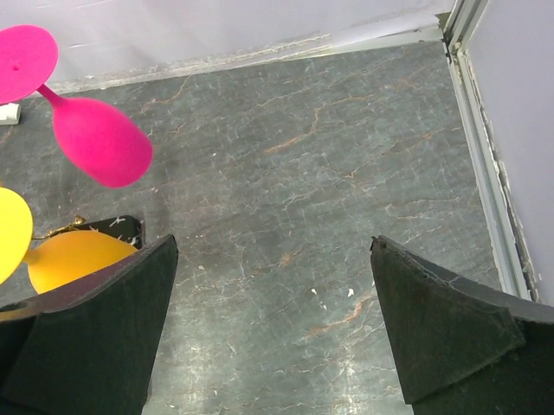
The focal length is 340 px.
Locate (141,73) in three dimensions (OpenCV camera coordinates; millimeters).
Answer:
(-235, -234, 583)

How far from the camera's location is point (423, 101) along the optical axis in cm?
50.2

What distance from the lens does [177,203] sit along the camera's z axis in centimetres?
51.3

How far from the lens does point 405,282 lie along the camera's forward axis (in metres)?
0.11

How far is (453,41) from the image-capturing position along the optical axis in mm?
545

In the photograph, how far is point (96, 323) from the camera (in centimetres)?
8.2

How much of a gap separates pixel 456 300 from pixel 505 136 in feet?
1.66

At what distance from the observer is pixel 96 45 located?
520mm

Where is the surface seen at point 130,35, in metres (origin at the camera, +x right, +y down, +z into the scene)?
(-0.223, -0.263, 0.509)

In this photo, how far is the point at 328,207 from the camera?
475 millimetres

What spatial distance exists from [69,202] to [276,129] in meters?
0.35

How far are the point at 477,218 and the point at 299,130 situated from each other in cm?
27.5

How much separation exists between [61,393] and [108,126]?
0.32 meters

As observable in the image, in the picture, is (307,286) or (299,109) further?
(299,109)

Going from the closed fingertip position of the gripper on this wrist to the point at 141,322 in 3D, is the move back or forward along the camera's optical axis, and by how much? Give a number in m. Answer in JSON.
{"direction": "back", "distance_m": 0.040}

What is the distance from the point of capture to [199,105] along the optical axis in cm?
56.1

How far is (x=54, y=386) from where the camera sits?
6.9cm

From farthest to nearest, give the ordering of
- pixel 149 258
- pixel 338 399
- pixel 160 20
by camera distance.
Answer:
1. pixel 160 20
2. pixel 338 399
3. pixel 149 258

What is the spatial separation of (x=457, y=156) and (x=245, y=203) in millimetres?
307

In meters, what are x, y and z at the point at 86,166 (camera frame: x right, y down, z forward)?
(-0.202, -0.045, 0.356)

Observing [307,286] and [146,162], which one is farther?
[307,286]

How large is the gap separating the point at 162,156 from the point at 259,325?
30.4 cm

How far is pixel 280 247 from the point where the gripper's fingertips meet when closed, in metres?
0.32

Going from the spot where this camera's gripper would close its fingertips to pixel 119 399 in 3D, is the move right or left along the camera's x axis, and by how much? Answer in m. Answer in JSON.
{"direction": "left", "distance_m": 0.043}

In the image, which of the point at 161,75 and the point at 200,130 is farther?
the point at 161,75

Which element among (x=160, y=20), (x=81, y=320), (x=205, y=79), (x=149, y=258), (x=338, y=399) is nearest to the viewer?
(x=81, y=320)

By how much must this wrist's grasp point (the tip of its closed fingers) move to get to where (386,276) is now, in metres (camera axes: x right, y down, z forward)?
(0.044, 0.009, -0.020)
